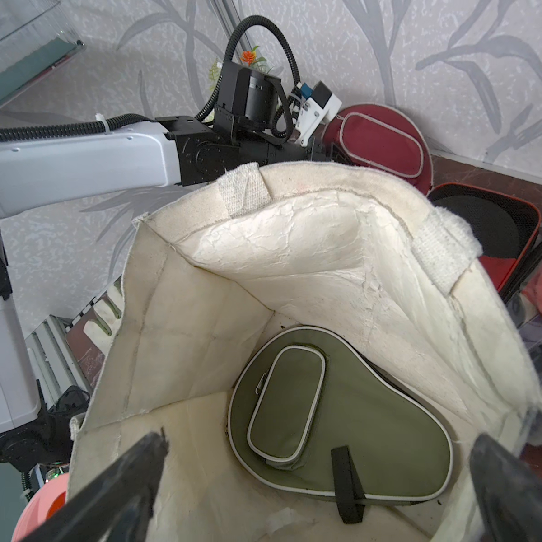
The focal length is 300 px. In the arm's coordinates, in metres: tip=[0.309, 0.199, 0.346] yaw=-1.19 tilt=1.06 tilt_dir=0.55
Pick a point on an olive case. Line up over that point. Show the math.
Olive case: pixel (358, 422)
Spot straight below the gripper: (393, 474)
Gap right in the image ≈ -0.036 m
Gap up in the image ≈ 0.052 m
Image right, in the arm's axes = (cos(yaw), sin(yaw)) = (cos(-1.19), sin(-1.19)) = (0.372, -0.928)
Image up, in the arm's axes = (-sin(yaw), cos(yaw)) = (0.928, 0.372)
Move = gap right × image right + gap up × image up = -0.036 × (0.372, -0.928) + 0.052 × (0.928, 0.372) = (0.035, 0.053) m
Target = tip + move = (0.309, 0.199) + (0.035, 0.053) = (0.344, 0.252) m
Length of the move = √(0.035² + 0.053²) = 0.064 m
Lined up before the move (within 0.02 m)? 0.064 ≥ 0.02, so no
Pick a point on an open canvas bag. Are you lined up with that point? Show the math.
Open canvas bag: pixel (172, 304)
Spot straight below the gripper: (393, 474)
Gap right in the image ≈ -0.175 m
Gap up in the image ≈ 0.124 m
Image right, in the arm's axes = (cos(yaw), sin(yaw)) = (cos(-1.19), sin(-1.19)) = (0.372, -0.928)
Image up, in the arm's axes = (-sin(yaw), cos(yaw)) = (0.928, 0.372)
Move = gap right × image right + gap up × image up = -0.175 × (0.372, -0.928) + 0.124 × (0.928, 0.372) = (0.050, 0.209) m
Target = tip + move = (0.309, 0.199) + (0.050, 0.209) = (0.359, 0.408) m
Length of the move = √(0.050² + 0.209²) = 0.215 m
Lined up (within 0.02 m)? 0.215 ≥ 0.02, so no
